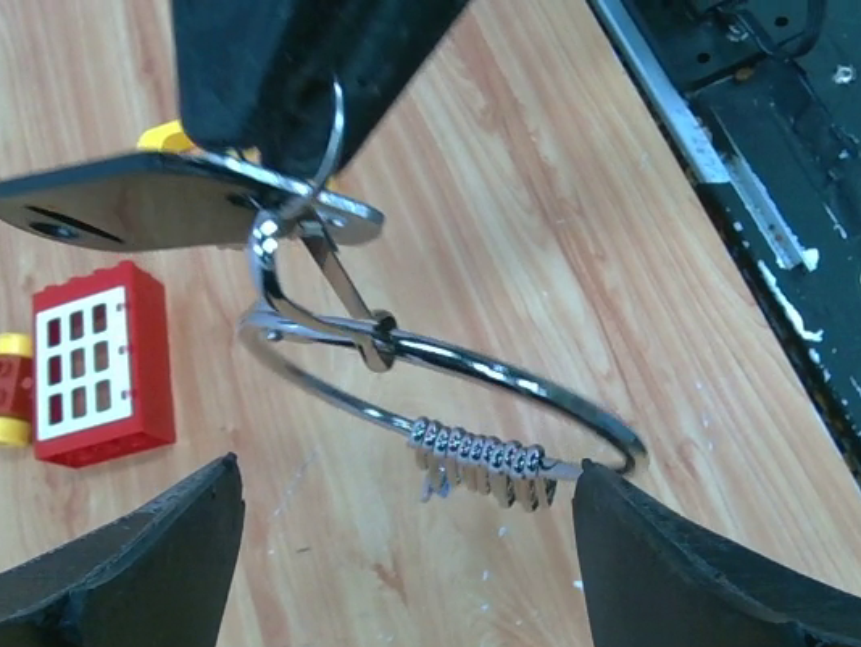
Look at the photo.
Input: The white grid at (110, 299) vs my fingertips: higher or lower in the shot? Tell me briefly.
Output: In the shot, the white grid at (110, 299) appears higher than the fingertips.
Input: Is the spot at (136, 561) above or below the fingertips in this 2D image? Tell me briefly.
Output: In the 2D image, the spot at (136, 561) is below the fingertips.
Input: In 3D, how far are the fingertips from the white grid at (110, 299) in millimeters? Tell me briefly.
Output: The white grid sits 278 millimetres from the gripper's fingertips.
